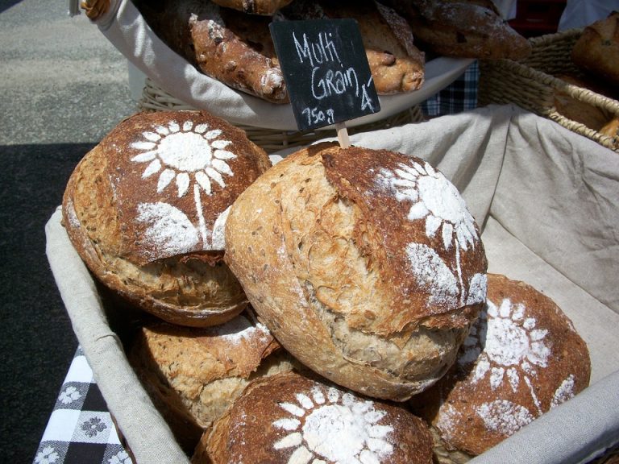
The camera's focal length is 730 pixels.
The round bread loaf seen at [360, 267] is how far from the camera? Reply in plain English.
The z-distance from the camera to the round bread loaf seen at [360, 267] is 0.518 meters.
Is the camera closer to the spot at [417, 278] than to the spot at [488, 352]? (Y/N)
Y
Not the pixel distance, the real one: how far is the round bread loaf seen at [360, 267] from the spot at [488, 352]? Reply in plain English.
A straight line from the round bread loaf seen at [360, 267] to the spot at [488, 352] would be 0.159 meters long.
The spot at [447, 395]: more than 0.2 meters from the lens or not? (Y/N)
Y
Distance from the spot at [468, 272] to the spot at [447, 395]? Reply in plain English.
Measured in 3D, the distance from the spot at [447, 395] to the spot at [468, 272] is 0.112 meters.
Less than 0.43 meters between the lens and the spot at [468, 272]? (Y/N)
N
